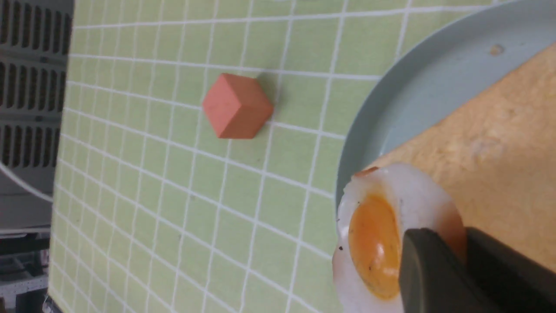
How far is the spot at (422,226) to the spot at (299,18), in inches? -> My estimate is 8.6 inches.
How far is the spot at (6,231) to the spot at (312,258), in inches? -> My estimate is 30.3 inches.
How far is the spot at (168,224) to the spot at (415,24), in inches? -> My estimate is 11.7 inches.
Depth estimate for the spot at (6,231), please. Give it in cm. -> The camera is 78.4 centimeters from the spot at (6,231).
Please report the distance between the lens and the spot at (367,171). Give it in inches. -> The depth is 6.2 inches.
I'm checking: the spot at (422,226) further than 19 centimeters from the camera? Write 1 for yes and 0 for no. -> 0
